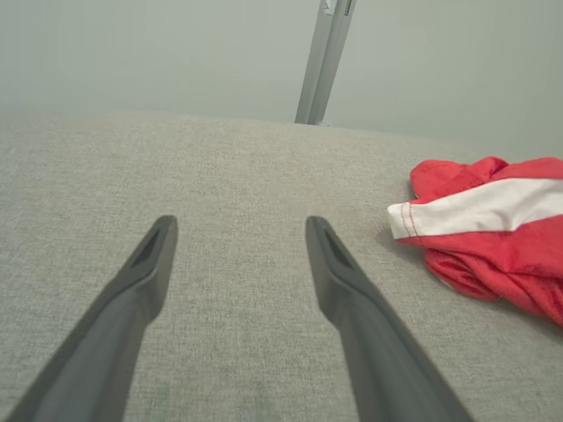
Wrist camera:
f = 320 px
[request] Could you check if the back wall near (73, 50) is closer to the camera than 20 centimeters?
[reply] no
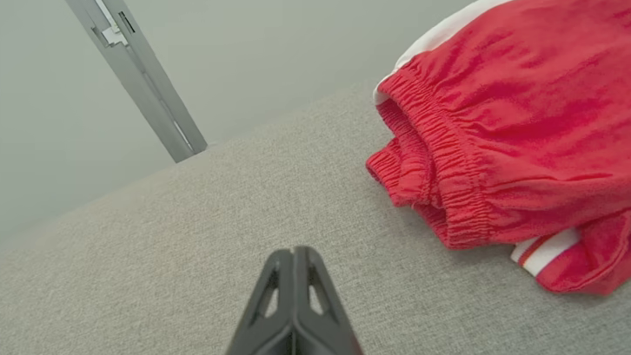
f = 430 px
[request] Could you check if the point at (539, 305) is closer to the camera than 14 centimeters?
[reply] no
